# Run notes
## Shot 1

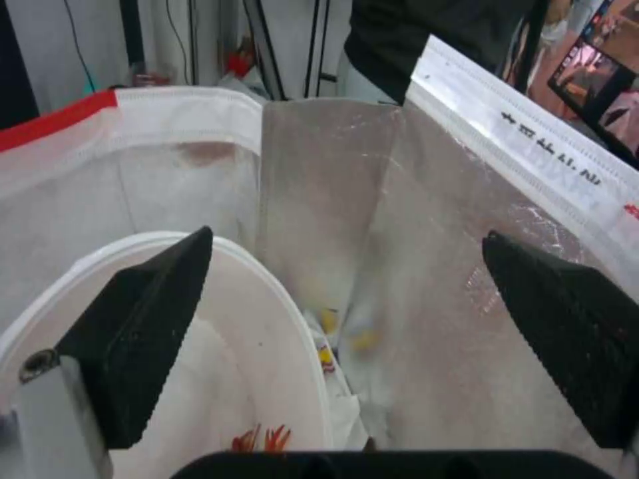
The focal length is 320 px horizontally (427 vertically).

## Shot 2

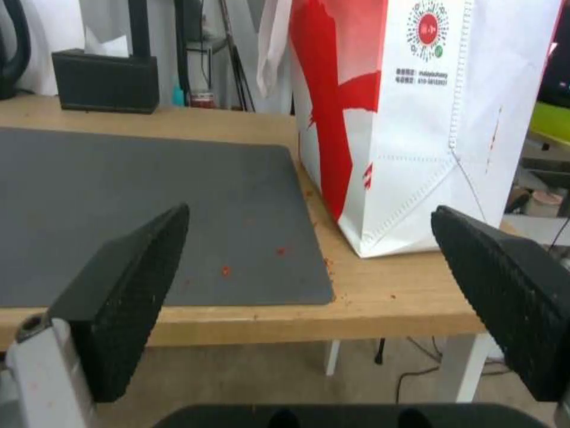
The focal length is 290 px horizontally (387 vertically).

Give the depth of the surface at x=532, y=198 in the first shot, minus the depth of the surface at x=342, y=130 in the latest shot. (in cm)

-14.3

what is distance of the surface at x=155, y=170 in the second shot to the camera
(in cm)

48.6

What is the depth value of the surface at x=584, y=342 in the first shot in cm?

7.6

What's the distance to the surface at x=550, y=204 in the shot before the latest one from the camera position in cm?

17.9

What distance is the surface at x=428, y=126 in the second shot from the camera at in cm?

30.9

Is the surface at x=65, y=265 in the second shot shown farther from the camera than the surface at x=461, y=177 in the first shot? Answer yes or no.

yes

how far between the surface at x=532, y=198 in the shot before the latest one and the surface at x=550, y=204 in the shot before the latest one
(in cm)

0.9

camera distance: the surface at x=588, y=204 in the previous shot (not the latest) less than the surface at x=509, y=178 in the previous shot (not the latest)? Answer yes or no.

yes

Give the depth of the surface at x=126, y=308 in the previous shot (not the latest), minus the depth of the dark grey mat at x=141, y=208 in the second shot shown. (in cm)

-30.9

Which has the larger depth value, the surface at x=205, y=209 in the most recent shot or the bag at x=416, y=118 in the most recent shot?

surface at x=205, y=209 in the most recent shot

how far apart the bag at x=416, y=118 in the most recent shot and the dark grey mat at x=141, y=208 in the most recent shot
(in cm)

34.4

